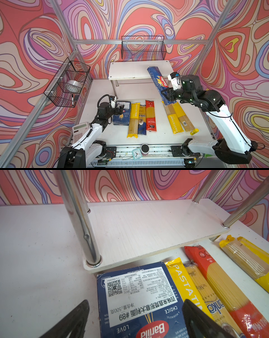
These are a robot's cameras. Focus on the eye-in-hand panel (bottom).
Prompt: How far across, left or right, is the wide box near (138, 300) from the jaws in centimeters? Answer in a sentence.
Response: Measured left/right from the fingertips, the wide box near (138, 300) sits 0.5 cm to the right.

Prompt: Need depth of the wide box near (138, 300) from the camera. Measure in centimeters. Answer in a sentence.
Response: From where the picture was taken, the wide box near (138, 300) is about 15.1 cm away.

